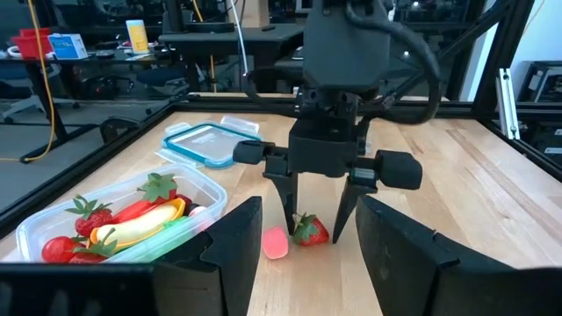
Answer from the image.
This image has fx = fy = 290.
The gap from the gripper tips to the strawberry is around 8 inches.
